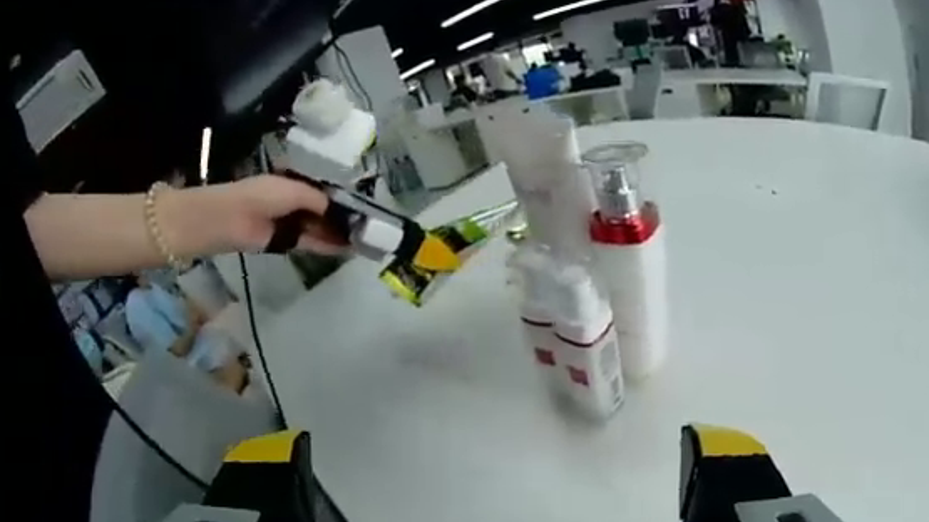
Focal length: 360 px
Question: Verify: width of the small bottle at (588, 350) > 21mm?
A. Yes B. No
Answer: A

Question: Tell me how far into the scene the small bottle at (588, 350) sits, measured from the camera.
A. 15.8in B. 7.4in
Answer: B

